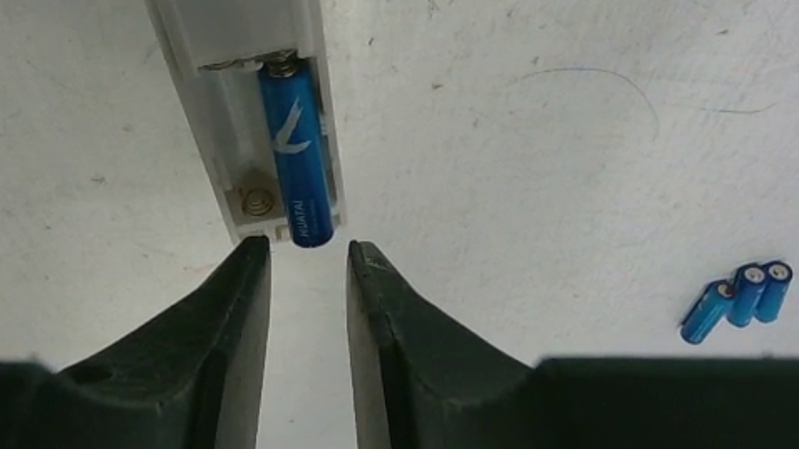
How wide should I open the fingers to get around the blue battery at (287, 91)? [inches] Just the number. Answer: 0.4
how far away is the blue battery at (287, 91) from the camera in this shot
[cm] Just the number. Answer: 12.4
